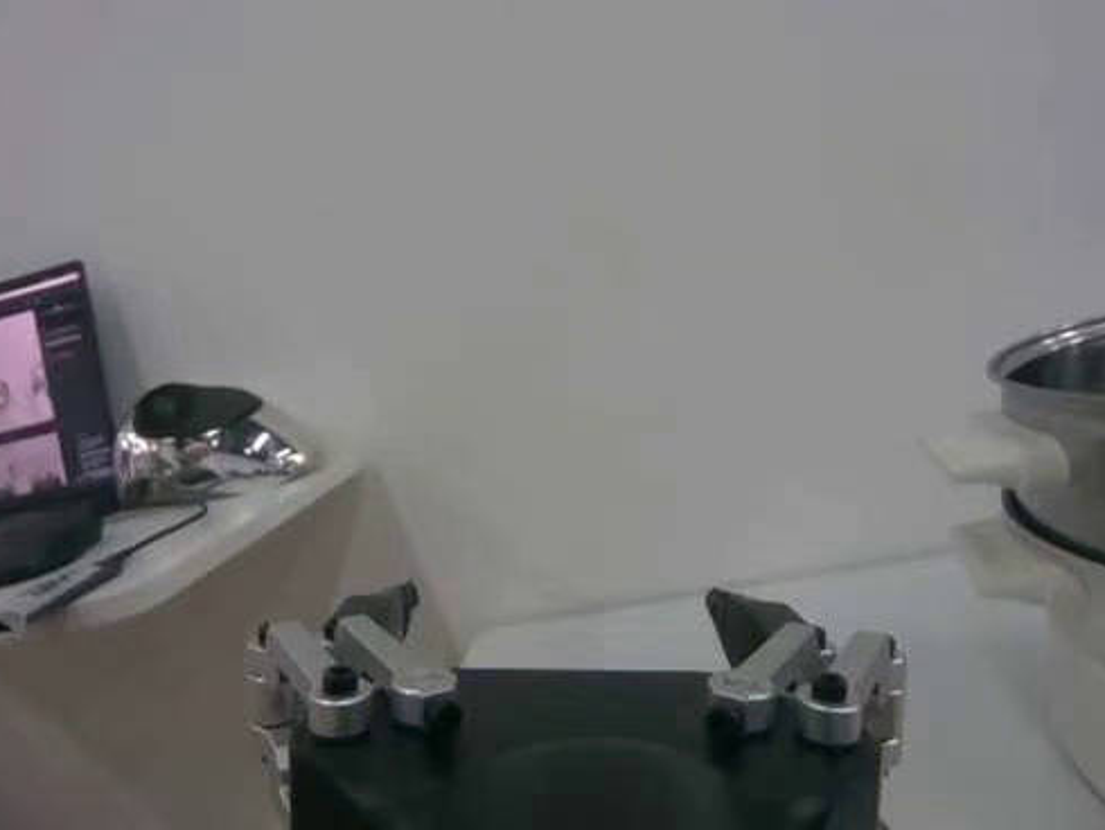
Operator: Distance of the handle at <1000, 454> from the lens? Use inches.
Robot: about 12.7 inches
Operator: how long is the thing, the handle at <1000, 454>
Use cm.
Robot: about 6.3 centimetres
